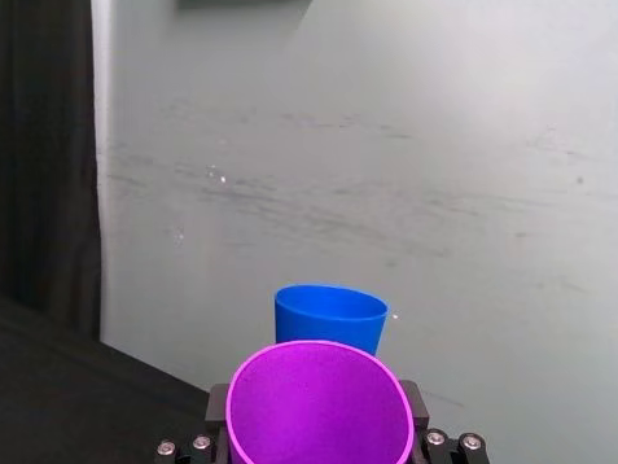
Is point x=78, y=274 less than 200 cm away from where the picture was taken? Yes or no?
Yes
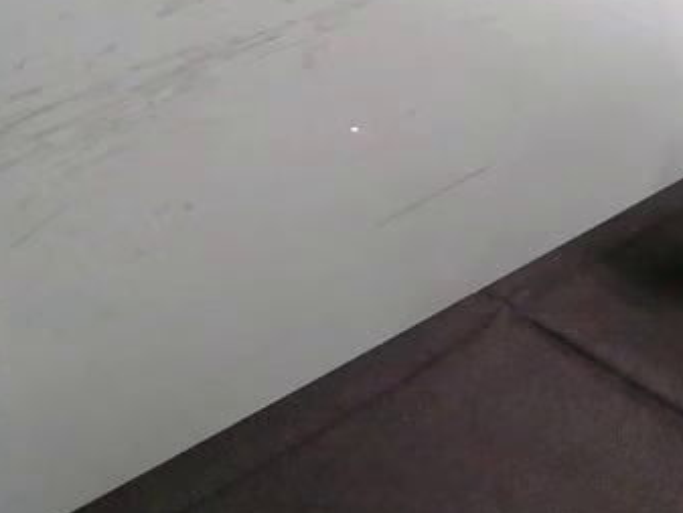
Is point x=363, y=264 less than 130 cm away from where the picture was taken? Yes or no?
Yes
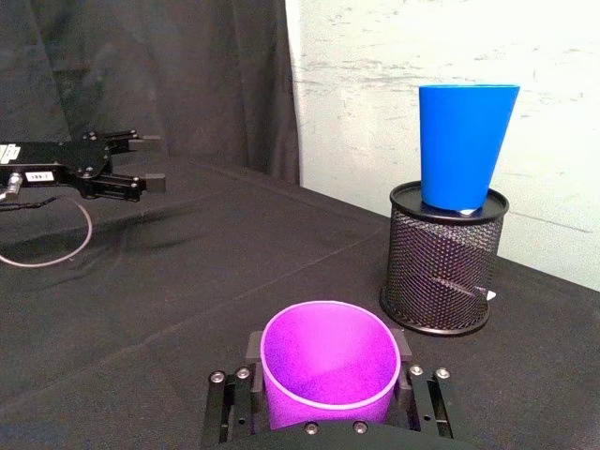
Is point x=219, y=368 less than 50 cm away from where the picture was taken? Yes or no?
Yes
